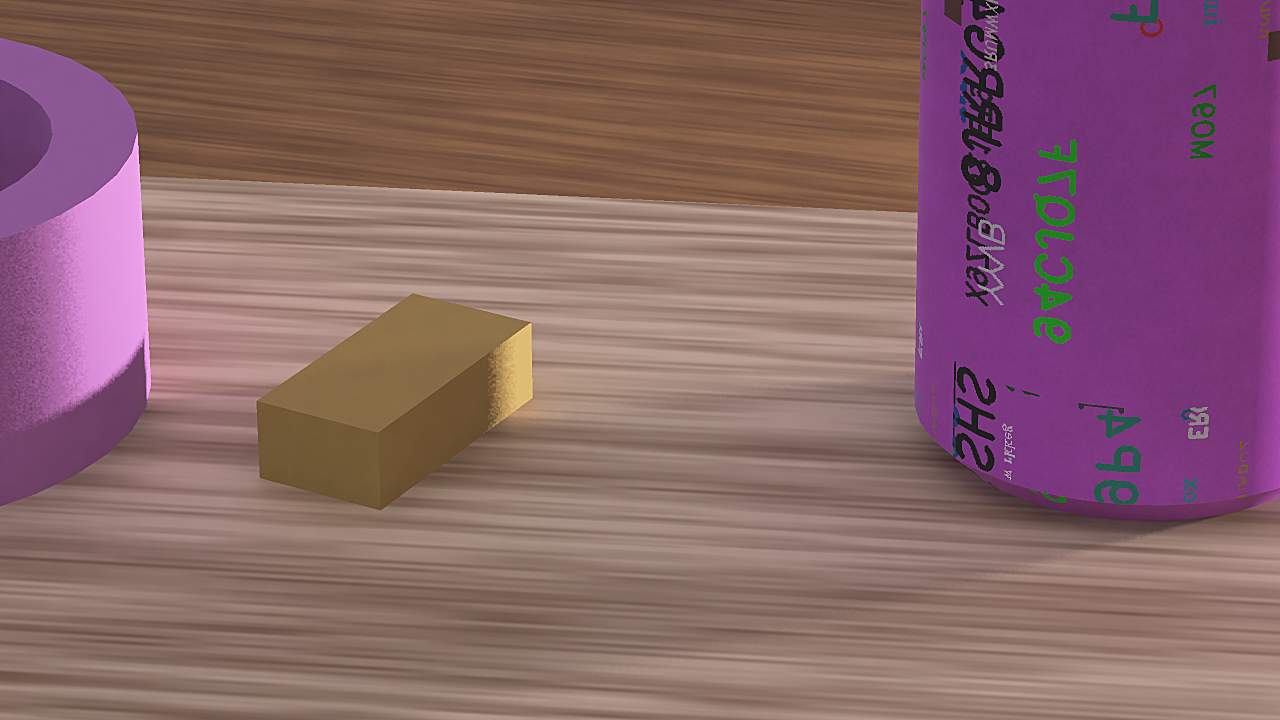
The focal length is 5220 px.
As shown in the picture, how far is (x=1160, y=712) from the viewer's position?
80.6 cm

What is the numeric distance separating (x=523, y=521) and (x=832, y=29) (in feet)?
3.421

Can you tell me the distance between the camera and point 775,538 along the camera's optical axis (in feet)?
2.816

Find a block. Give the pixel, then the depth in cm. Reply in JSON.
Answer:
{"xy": [394, 401], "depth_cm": 87.2}

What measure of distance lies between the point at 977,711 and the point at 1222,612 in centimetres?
5.2

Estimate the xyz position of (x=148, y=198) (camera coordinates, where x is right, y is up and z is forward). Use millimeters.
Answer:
(-93, 30, 984)

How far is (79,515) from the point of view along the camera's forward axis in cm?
86.8

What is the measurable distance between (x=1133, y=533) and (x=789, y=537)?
0.186ft

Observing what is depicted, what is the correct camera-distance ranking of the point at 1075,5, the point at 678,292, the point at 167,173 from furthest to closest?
the point at 167,173
the point at 678,292
the point at 1075,5

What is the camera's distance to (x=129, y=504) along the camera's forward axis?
34.30 inches

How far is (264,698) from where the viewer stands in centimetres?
81.2

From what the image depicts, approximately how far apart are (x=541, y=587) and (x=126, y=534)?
0.071m

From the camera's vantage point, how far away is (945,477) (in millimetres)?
878

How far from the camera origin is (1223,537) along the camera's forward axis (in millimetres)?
858

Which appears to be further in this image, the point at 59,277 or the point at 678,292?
the point at 678,292

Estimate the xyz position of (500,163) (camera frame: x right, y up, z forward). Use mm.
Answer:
(-48, 67, 1786)

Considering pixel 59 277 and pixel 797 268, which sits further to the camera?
pixel 797 268

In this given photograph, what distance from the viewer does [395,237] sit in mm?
967
